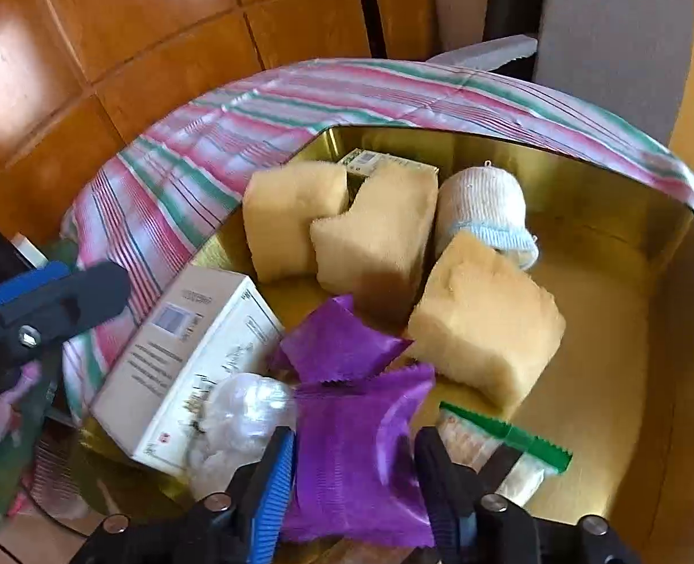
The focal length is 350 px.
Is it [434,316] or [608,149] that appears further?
[608,149]

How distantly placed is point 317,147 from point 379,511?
9.35 inches

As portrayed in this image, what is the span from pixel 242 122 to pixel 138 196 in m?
0.17

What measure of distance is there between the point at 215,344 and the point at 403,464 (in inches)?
3.70

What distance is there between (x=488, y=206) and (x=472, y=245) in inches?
1.45

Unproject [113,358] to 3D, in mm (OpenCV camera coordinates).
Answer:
(-180, 51, 224)

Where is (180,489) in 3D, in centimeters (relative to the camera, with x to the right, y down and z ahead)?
(-9.2, 10.7, 14.9)

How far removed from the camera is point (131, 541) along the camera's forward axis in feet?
0.17

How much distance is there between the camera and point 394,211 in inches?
7.06

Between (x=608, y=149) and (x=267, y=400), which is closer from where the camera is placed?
(x=267, y=400)

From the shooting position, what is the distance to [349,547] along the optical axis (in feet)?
0.32

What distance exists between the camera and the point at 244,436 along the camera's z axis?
4.86 inches

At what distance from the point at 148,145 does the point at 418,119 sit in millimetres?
466

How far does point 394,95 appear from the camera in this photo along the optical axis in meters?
0.40

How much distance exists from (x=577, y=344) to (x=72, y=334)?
219mm

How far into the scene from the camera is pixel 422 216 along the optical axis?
178 mm

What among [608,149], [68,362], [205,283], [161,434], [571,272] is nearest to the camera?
[161,434]

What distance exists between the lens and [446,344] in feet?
0.45

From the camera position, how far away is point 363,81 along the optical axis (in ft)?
1.48

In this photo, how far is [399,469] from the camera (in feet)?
0.32

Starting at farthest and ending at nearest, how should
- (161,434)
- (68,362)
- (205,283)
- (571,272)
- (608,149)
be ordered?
(608,149) → (68,362) → (571,272) → (205,283) → (161,434)

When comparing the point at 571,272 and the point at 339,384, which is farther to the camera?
the point at 571,272

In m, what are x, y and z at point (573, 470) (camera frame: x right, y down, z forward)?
(0.105, 0.082, 0.119)
